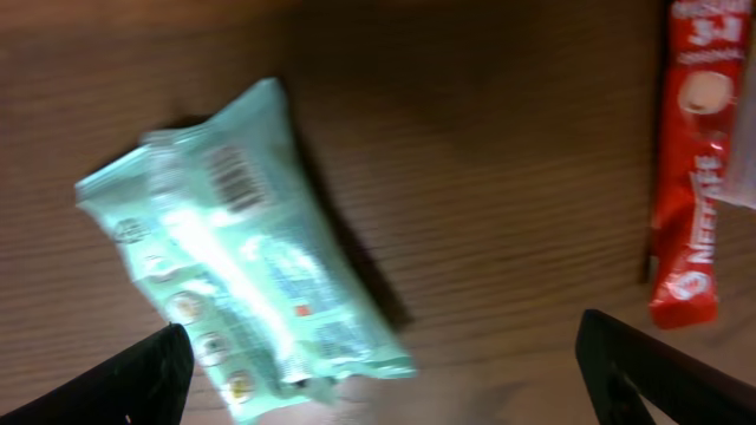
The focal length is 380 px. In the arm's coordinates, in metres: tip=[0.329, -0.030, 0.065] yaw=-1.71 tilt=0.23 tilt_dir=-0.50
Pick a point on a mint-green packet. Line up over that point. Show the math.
Mint-green packet: pixel (221, 204)
Spot straight below the gripper: (360, 254)
Offset right in the picture ~ -0.049 m
Offset up in the picture ~ 0.028 m
Picture right, in the arm's axes = (cos(yaw), sin(yaw)) = (cos(-1.71), sin(-1.71)) = (-0.139, -0.990)
Picture up, in the arm's axes = (-sin(yaw), cos(yaw)) = (0.990, -0.139)
Move = offset right * picture right + offset up * picture up = -0.049 * (-0.139, -0.990) + 0.028 * (0.990, -0.139) = (0.035, 0.045) m
Target = tip + move = (0.329, -0.030) + (0.035, 0.045) = (0.364, 0.015) m
Distance to move = sqrt(0.035**2 + 0.045**2) = 0.057 m
Lined up before moving (within 0.02 m)? 0.057 >= 0.02, so no
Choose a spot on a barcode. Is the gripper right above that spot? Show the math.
Barcode: pixel (234, 182)
Spot straight below the gripper: (360, 254)
Offset right in the picture ~ -0.045 m
Offset up in the picture ~ 0.036 m
Picture right, in the arm's axes = (cos(yaw), sin(yaw)) = (cos(-1.71), sin(-1.71)) = (-0.139, -0.990)
Picture up, in the arm's axes = (-sin(yaw), cos(yaw)) = (0.990, -0.139)
Move = offset right * picture right + offset up * picture up = -0.045 * (-0.139, -0.990) + 0.036 * (0.990, -0.139) = (0.042, 0.040) m
Target = tip + move = (0.329, -0.030) + (0.042, 0.040) = (0.371, 0.010) m
Distance to move = sqrt(0.042**2 + 0.040**2) = 0.058 m
Lined up (within 0.02 m)? 0.058 >= 0.02, so no
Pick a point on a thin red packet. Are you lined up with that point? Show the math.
Thin red packet: pixel (706, 21)
Spot straight below the gripper: (360, 254)
Offset right in the picture ~ 0.131 m
Offset up in the picture ~ 0.095 m
Picture right, in the arm's axes = (cos(yaw), sin(yaw)) = (cos(-1.71), sin(-1.71)) = (-0.139, -0.990)
Picture up, in the arm's axes = (-sin(yaw), cos(yaw)) = (0.990, -0.139)
Move = offset right * picture right + offset up * picture up = 0.131 * (-0.139, -0.990) + 0.095 * (0.990, -0.139) = (0.076, -0.143) m
Target = tip + move = (0.329, -0.030) + (0.076, -0.143) = (0.405, -0.173) m
Distance to move = sqrt(0.076**2 + (-0.143)**2) = 0.162 m
Lined up (within 0.02 m)? 0.162 >= 0.02, so no
